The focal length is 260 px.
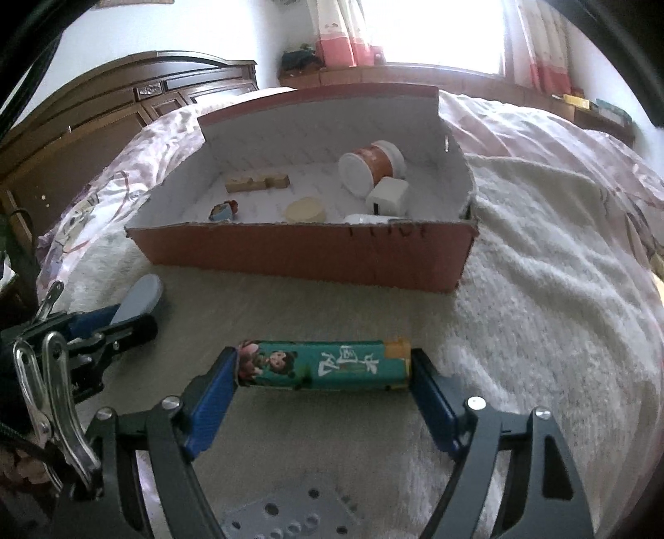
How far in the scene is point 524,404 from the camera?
89 mm

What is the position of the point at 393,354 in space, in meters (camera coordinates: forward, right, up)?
(0.104, 0.031, -0.030)

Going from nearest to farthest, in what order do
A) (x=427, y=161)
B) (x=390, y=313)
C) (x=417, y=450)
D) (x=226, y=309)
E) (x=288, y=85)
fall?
(x=417, y=450) < (x=390, y=313) < (x=226, y=309) < (x=427, y=161) < (x=288, y=85)

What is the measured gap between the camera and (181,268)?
0.201 metres

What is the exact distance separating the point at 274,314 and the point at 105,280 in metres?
0.227

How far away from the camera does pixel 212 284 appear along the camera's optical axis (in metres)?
0.181

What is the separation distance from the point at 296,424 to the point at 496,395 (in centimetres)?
10.3

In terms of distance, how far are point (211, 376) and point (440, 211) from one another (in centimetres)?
18.9

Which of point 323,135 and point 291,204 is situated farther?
point 323,135

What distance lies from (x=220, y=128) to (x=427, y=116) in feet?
0.755

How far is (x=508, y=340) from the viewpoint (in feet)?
0.370

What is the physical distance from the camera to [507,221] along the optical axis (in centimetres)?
16.3

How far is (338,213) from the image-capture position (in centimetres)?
19.9

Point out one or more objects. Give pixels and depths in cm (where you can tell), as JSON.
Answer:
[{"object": "dark wooden headboard", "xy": [124, 108]}, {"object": "orange-and-white jar", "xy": [369, 166], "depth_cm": 17.4}, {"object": "white cube", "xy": [389, 194], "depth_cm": 16.6}, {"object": "teal cartoon-printed box", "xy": [324, 365], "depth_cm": 10.5}, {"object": "cream disc", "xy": [305, 209], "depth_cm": 19.1}]

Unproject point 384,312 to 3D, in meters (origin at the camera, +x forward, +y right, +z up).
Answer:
(0.141, 0.036, -0.016)

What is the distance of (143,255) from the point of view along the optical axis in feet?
0.761

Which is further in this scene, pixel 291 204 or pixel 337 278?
pixel 291 204

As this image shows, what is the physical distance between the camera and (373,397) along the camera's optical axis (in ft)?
0.373
